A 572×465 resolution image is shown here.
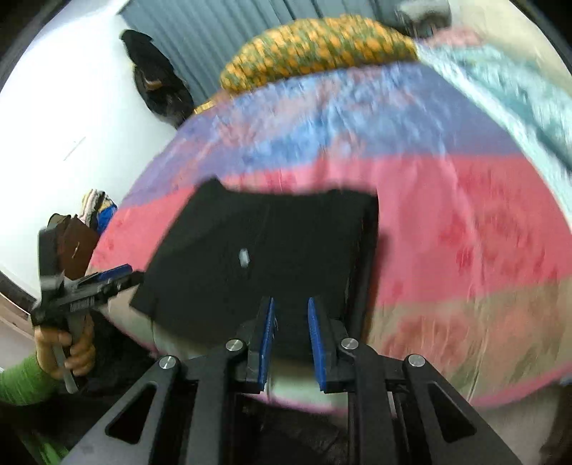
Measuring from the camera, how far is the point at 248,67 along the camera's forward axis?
0.765m

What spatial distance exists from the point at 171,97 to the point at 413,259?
8.928 ft

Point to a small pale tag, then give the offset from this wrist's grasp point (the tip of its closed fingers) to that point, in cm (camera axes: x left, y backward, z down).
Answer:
(243,258), offset (4.8, -9.3, -2.4)

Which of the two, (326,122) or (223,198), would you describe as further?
(326,122)

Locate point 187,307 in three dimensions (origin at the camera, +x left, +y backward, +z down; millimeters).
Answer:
(115, -222, 70)

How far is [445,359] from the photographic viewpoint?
155 mm

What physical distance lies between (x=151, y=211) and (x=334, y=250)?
0.564 m

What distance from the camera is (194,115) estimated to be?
1.030 meters

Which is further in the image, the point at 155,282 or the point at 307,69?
the point at 307,69

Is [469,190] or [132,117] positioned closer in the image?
[469,190]

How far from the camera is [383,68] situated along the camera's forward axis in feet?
1.962

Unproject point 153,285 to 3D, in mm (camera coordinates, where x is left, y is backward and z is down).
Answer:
(186, -256, 55)

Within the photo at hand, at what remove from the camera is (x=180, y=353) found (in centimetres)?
26.7

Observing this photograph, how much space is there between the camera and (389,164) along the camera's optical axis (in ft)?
1.053

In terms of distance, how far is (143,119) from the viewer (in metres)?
1.789

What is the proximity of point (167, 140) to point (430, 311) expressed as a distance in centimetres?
293.1

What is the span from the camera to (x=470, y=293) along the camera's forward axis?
173 millimetres

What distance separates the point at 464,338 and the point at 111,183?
248.5cm
